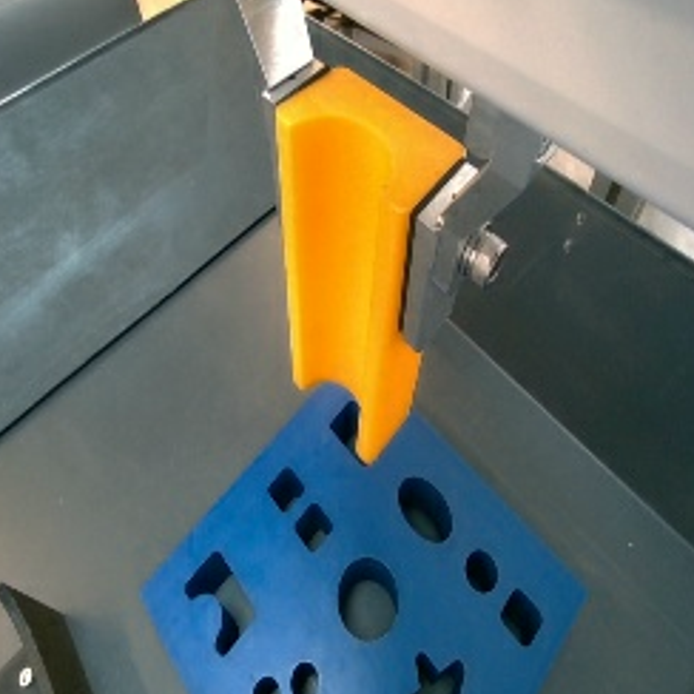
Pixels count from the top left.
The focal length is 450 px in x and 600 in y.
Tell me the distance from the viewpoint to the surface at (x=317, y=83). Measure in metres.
approximately 0.129m
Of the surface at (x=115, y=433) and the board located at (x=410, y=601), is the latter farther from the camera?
no
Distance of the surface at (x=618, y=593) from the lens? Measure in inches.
approximately 13.8in
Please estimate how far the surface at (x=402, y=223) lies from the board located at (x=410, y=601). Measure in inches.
approximately 10.0in
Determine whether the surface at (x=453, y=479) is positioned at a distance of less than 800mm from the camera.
yes
